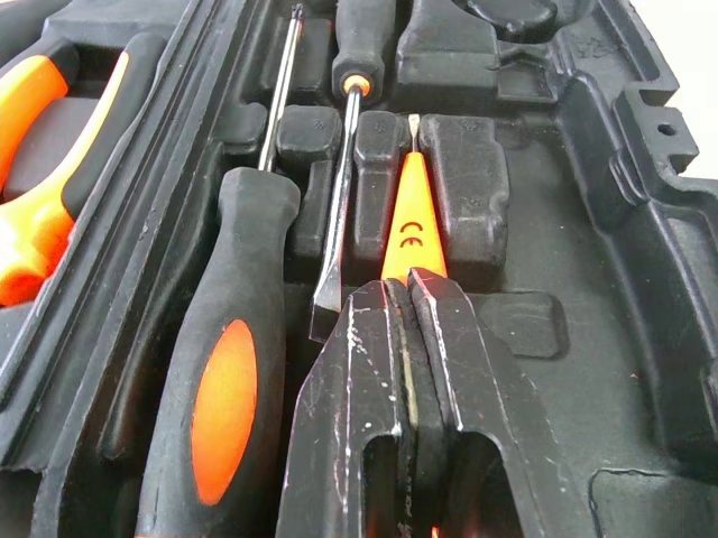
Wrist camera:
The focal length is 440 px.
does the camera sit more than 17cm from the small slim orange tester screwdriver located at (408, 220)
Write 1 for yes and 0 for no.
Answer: 0
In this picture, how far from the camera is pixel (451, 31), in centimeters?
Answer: 15.3cm.
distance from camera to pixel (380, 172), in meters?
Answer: 0.123m.
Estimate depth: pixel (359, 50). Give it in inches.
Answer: 5.9in.
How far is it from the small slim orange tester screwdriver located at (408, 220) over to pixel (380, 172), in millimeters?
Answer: 20mm.
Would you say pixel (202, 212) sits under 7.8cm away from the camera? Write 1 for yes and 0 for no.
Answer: 0
